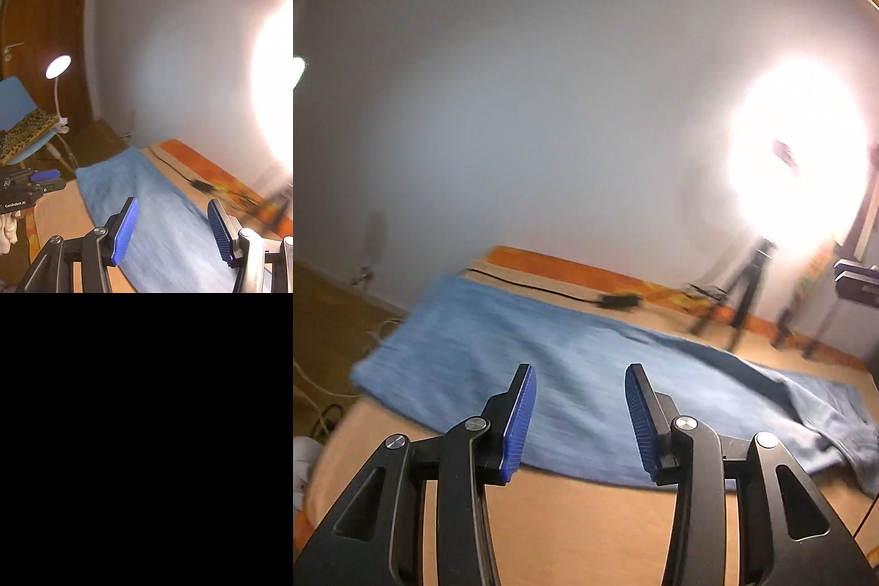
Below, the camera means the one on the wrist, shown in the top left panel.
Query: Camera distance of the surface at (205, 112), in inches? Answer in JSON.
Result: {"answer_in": 18.6}
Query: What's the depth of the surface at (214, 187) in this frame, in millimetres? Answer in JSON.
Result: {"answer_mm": 417}
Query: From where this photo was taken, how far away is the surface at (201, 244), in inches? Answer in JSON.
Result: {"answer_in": 11.0}
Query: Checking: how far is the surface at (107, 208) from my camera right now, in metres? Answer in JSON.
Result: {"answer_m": 0.372}
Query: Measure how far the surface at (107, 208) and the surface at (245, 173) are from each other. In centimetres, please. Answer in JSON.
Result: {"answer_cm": 39.1}
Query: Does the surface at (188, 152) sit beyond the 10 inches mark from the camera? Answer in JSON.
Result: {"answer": true}
